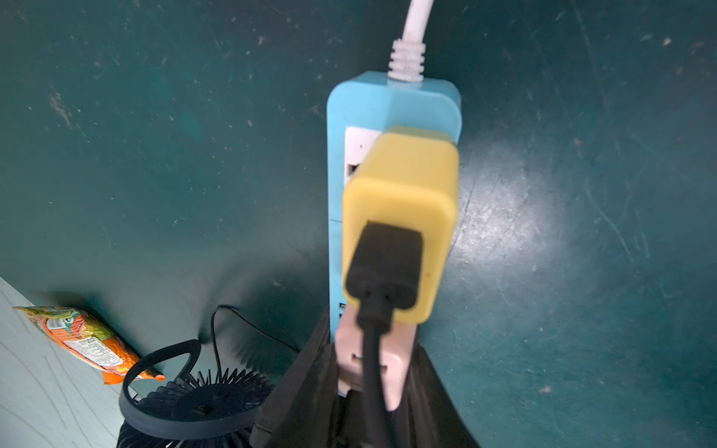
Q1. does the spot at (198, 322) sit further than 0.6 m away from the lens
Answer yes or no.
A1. no

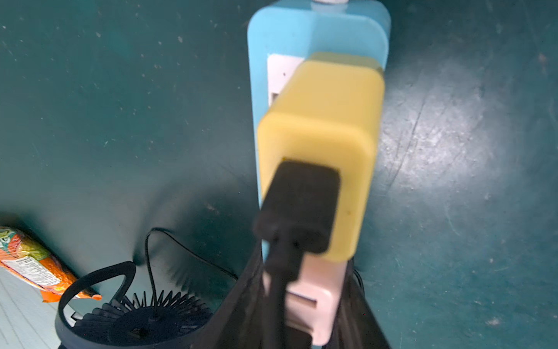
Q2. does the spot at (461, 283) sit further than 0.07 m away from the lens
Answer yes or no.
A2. yes

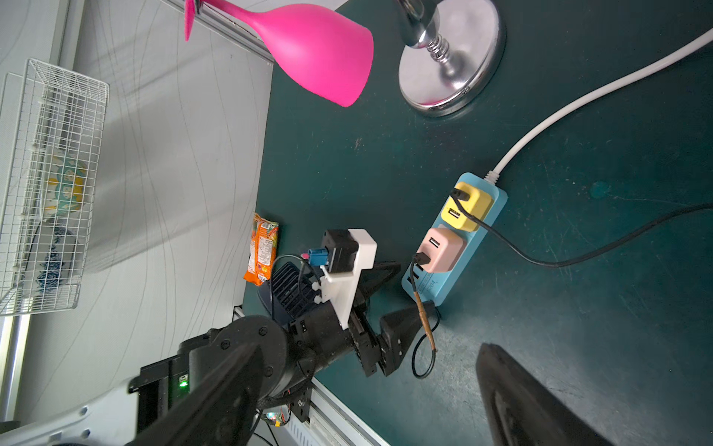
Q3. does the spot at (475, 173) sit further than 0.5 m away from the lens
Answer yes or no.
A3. no

